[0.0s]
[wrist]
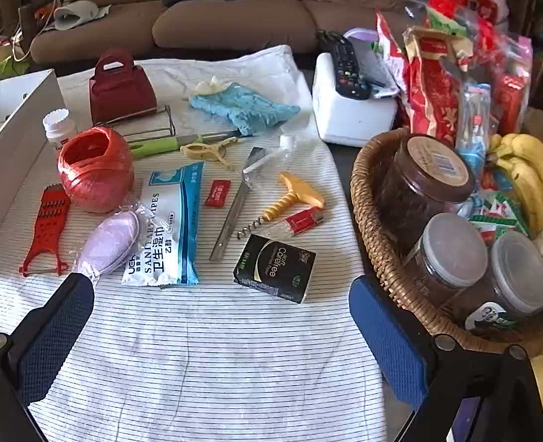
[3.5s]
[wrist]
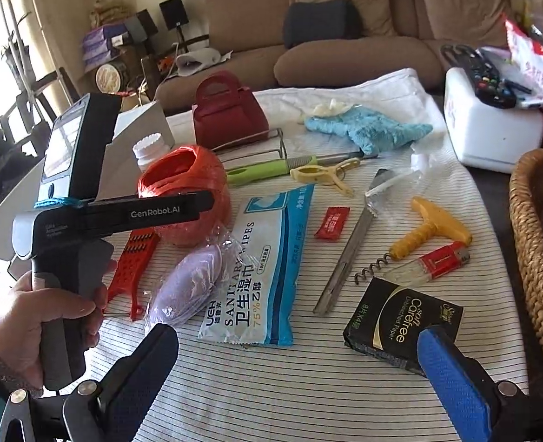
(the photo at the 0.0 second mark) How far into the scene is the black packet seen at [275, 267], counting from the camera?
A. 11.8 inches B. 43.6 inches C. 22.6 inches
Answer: A.
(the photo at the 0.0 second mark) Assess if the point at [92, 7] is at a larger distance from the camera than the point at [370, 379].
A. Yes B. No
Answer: A.
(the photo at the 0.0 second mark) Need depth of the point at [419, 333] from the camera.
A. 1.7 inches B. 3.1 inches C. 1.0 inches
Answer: B.
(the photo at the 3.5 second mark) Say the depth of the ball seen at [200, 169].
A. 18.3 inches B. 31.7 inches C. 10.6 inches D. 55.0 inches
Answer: C.
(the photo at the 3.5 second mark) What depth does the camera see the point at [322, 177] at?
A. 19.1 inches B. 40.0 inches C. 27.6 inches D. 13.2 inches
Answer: D.
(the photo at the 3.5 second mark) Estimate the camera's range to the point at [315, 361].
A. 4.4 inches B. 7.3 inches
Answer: B.
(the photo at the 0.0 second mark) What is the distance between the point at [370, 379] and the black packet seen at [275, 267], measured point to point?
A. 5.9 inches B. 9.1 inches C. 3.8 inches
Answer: A.
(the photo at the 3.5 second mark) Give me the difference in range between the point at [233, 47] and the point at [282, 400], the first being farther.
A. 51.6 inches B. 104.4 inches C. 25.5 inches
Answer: A.
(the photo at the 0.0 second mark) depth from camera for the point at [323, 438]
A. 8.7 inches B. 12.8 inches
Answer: A.
